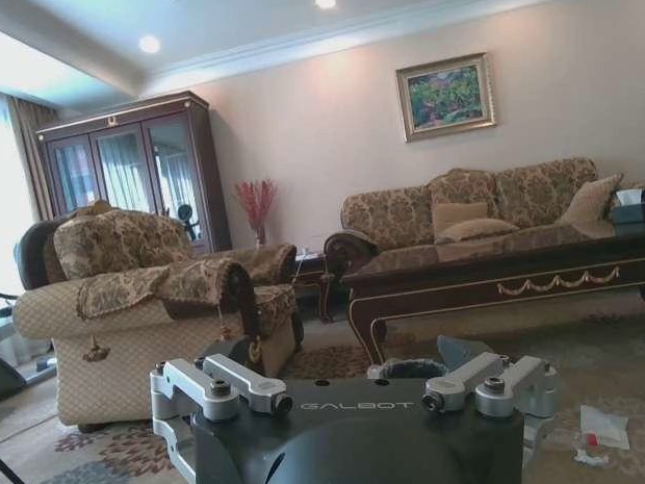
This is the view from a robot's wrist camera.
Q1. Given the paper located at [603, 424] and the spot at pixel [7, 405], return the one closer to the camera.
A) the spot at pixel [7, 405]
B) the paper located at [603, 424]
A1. B

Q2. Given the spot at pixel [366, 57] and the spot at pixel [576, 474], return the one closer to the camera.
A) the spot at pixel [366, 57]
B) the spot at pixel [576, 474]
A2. B

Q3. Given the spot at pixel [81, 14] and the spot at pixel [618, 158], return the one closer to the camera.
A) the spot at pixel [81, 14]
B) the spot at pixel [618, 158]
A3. A

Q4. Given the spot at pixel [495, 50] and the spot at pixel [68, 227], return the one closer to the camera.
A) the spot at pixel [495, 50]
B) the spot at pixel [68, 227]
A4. B

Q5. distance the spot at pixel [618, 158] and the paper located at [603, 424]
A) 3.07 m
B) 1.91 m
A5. A

